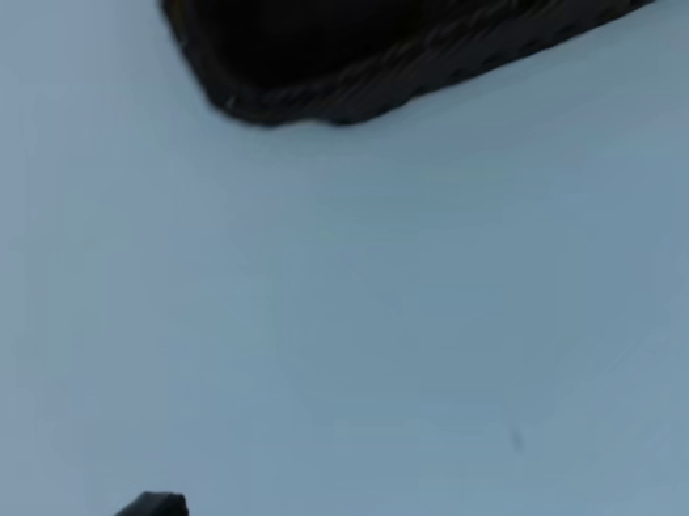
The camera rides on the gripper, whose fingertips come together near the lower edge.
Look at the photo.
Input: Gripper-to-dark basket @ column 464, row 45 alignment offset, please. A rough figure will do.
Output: right 0.02 meters, up 0.05 meters
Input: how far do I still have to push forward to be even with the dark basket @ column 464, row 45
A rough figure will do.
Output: 0.29 meters
